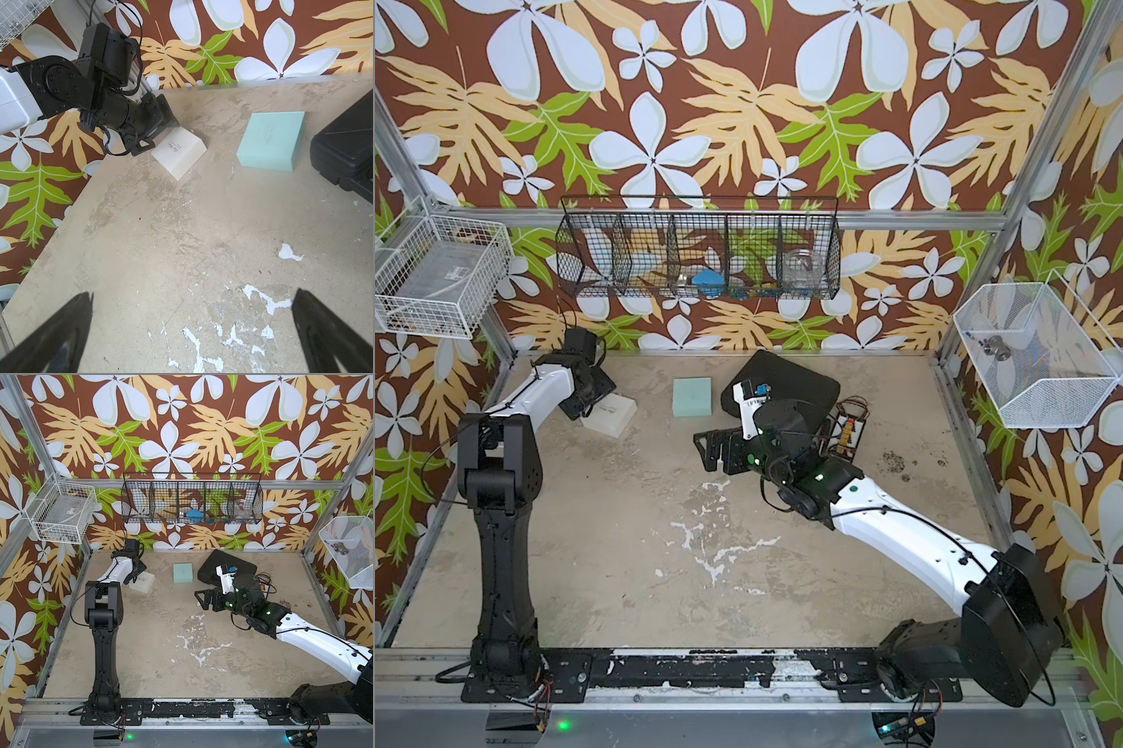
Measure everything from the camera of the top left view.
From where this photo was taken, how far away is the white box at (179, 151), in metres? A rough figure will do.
Relative to the camera, the white box at (179, 151) sits at a depth of 0.45 m.

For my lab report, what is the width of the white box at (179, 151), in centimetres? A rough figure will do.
For the white box at (179, 151), the width is 9 cm.

